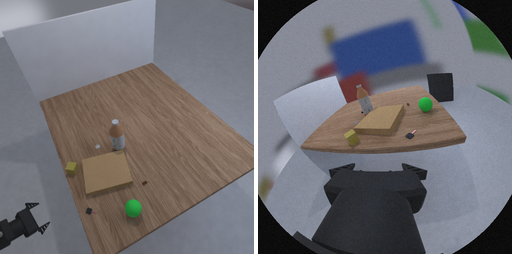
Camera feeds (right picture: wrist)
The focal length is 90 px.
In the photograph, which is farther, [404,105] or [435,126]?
[404,105]

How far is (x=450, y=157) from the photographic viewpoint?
0.902 m

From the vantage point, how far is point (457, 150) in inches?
36.52

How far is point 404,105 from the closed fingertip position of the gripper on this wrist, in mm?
444

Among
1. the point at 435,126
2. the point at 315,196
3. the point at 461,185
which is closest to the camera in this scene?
the point at 435,126

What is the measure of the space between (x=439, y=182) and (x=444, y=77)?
2449mm

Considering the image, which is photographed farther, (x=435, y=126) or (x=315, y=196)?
(x=315, y=196)

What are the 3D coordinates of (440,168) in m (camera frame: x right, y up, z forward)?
(0.669, -0.500, 0.851)

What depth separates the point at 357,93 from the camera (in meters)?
0.473

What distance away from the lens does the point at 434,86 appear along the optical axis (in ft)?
6.638

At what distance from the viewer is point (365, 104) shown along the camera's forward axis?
0.498 metres

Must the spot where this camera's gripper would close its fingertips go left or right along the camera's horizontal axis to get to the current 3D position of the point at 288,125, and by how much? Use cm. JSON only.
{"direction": "left", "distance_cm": 77.2}

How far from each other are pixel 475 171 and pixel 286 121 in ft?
6.466

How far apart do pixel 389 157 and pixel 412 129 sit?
1044mm

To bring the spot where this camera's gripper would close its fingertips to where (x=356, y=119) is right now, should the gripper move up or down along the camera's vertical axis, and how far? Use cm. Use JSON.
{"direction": "up", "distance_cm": 11.5}

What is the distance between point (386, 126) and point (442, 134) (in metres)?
0.195

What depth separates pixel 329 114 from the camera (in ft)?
2.946

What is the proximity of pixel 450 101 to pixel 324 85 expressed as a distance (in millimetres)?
2972

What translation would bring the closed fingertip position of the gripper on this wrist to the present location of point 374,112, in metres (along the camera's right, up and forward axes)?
(-0.043, 0.143, 0.329)

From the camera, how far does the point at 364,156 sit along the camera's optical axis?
4.610ft

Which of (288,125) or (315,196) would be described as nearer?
(288,125)

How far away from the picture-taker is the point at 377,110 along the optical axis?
0.482m

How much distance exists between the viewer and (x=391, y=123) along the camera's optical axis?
12.92 inches

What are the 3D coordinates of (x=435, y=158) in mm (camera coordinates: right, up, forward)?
(659, -417, 984)

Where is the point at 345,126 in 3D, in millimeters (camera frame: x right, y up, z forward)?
(-238, 1, 506)

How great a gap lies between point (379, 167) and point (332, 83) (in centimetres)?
130.2

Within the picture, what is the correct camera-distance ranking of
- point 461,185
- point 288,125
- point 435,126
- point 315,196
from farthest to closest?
1. point 315,196
2. point 461,185
3. point 288,125
4. point 435,126
